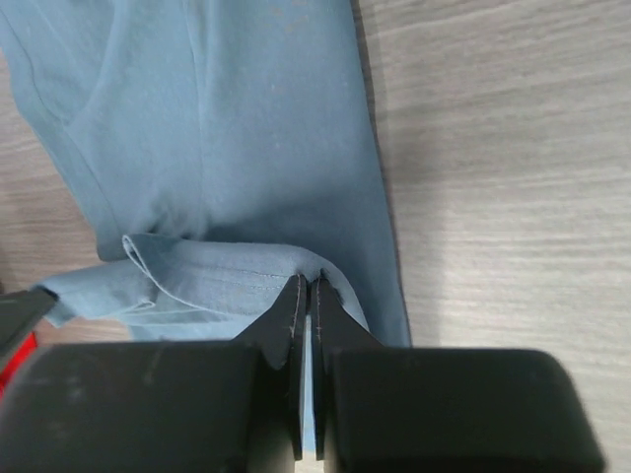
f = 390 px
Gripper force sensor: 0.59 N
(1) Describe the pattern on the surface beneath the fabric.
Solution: It has a streaky, wood-like grain in pale greyish brown.
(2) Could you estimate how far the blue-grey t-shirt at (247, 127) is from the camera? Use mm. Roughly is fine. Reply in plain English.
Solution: That's 206 mm.
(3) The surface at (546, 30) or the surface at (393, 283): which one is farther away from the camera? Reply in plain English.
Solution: the surface at (393, 283)
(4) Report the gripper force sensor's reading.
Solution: 0.59 N
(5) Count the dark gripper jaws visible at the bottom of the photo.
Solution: Two jaws.
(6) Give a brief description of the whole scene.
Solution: A blue-grey piece of fabric, which looks like a garment, lies partly folded on a pale wood-grain surface. Dark gripper jaws reach in from the bottom and meet at a fold in the cloth. Something black and red is partly visible at the left edge.
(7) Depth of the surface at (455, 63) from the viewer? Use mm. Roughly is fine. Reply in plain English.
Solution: 160 mm or so.
